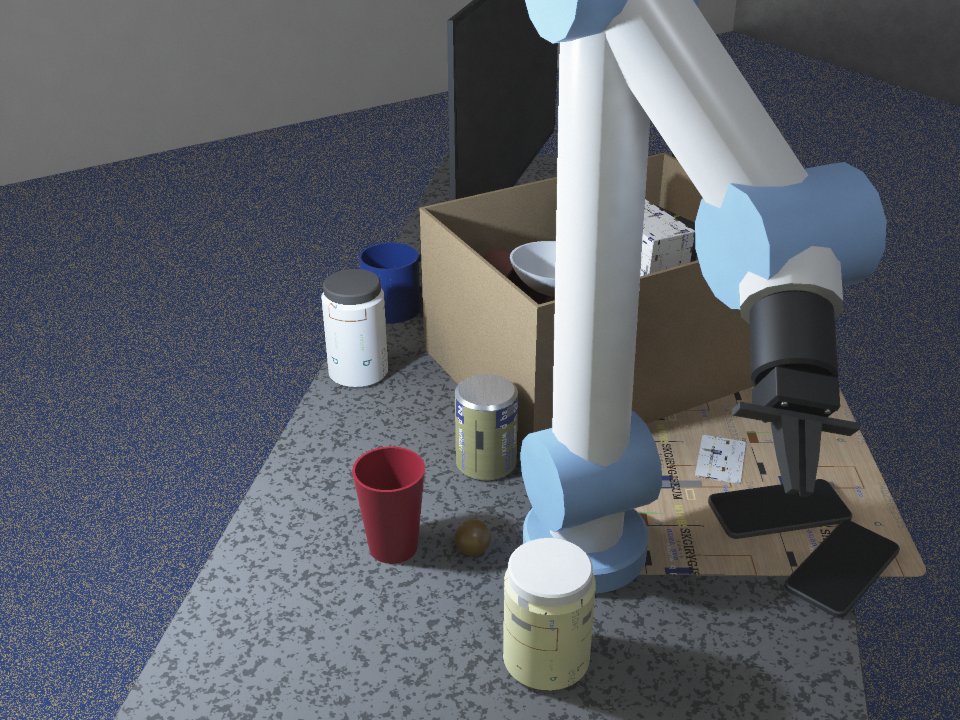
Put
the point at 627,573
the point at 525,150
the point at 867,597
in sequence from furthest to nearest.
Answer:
the point at 867,597 > the point at 525,150 > the point at 627,573

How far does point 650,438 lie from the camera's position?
1085 mm

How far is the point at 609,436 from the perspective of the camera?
1.046m

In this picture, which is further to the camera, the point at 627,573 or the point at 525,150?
the point at 525,150

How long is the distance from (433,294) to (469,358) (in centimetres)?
11.2

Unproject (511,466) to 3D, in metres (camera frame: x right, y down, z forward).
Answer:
(0.038, 0.128, 1.281)

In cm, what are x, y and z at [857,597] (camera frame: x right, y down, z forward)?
(39.1, 24.6, 110.6)

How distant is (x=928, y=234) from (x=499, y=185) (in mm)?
2039

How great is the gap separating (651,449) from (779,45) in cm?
425.8

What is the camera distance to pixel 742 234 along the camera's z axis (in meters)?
0.838

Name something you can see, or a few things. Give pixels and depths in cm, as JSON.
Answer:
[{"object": "ball", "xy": [472, 537], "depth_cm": 114.6}, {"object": "can", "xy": [486, 426], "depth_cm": 123.0}]

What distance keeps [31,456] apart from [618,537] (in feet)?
5.397

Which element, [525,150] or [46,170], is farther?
[46,170]

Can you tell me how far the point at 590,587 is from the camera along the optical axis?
3.207 ft

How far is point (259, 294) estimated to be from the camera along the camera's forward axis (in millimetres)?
2938

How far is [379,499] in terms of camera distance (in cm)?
109.8

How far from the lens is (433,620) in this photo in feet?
3.578

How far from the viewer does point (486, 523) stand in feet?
3.986
